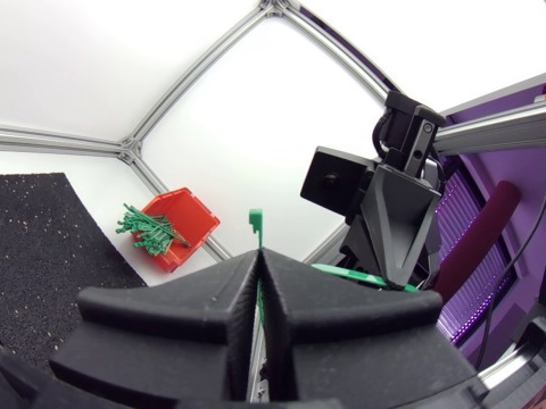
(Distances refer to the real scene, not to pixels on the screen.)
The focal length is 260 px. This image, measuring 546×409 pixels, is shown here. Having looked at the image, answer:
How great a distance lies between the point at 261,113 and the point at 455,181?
2.593 meters

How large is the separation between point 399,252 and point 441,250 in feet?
9.857

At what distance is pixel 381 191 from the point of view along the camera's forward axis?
0.148 m

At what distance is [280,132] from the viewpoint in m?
0.782

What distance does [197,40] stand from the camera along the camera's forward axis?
64.9 cm

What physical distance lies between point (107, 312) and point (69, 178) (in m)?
0.611

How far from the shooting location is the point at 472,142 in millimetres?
508

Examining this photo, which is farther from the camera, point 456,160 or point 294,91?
point 456,160

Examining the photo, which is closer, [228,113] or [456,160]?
[228,113]

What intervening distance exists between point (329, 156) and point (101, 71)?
0.583m

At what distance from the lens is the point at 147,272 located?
19.17 inches

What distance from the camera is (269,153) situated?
2.598ft

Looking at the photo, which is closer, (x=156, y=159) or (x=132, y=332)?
(x=132, y=332)

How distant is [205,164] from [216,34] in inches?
17.27

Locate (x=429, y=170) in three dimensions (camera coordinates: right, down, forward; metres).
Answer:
(0.174, -0.034, 0.247)

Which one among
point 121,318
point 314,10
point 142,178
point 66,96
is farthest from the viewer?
point 142,178

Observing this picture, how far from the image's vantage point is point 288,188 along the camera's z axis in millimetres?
803

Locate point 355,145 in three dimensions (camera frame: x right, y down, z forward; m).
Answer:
(0.264, -0.182, 0.778)

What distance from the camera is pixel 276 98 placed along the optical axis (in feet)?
2.519

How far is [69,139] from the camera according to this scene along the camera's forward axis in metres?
0.493

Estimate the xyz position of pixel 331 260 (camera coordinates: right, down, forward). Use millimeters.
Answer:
(187, 181, 797)

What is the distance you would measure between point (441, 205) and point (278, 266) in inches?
116.60

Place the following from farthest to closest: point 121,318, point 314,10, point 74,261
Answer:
1. point 314,10
2. point 74,261
3. point 121,318
